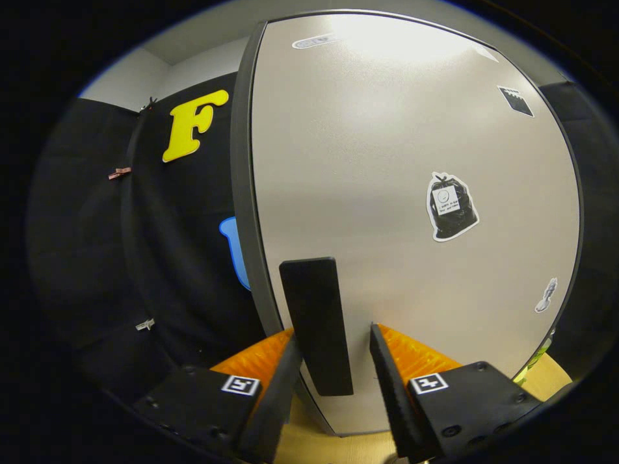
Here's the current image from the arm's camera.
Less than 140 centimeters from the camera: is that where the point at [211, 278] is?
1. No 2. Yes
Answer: 2. Yes
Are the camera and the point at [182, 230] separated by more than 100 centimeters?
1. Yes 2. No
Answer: 2. No
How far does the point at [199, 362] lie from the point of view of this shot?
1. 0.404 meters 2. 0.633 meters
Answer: 2. 0.633 meters
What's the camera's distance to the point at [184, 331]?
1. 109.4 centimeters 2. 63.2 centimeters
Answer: 2. 63.2 centimeters
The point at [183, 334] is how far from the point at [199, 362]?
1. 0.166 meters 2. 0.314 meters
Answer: 1. 0.166 meters
